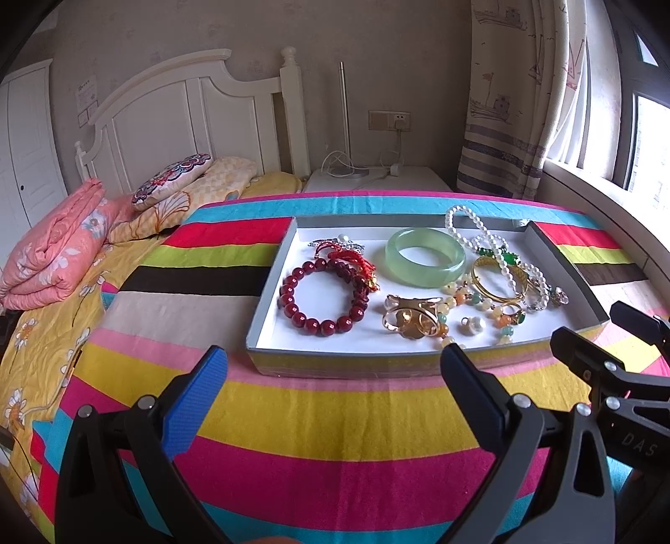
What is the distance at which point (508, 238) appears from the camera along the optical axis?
0.261 meters

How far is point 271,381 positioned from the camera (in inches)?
6.24

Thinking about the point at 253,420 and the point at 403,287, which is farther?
the point at 403,287

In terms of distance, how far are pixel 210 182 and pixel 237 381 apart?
84.0 cm

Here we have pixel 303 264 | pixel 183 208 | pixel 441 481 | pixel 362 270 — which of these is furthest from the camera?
pixel 183 208

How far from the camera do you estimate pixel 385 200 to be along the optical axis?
1.214ft

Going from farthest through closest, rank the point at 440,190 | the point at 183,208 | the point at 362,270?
the point at 440,190 → the point at 183,208 → the point at 362,270

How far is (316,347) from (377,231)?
15.2cm

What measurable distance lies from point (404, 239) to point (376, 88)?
3.013ft

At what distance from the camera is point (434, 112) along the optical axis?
861mm

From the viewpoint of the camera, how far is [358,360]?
0.451ft

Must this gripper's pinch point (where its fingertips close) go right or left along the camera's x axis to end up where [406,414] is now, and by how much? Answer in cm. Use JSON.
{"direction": "right", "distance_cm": 4.4}

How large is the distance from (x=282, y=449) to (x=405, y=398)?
0.263ft

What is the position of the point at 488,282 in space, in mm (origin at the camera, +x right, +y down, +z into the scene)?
(146, 6, 212)

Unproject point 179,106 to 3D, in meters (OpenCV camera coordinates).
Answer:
(-0.703, -0.772, 0.827)

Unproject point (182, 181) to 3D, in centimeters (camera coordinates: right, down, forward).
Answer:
(-53.4, -33.0, 75.3)

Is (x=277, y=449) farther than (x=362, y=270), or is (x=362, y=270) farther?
(x=362, y=270)

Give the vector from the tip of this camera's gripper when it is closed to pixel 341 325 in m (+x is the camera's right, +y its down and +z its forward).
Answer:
(0.006, 0.000, 0.047)

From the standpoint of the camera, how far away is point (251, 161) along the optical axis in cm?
100.9

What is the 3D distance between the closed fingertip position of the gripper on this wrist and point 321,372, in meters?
0.031

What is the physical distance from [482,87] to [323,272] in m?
0.831

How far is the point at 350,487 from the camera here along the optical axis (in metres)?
0.102

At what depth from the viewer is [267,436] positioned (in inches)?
5.03

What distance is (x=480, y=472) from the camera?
95mm

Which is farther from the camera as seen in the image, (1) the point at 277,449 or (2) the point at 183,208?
(2) the point at 183,208

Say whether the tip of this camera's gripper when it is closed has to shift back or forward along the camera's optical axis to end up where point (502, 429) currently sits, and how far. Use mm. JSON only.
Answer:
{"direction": "back", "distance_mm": 78}

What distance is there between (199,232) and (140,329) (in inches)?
7.13
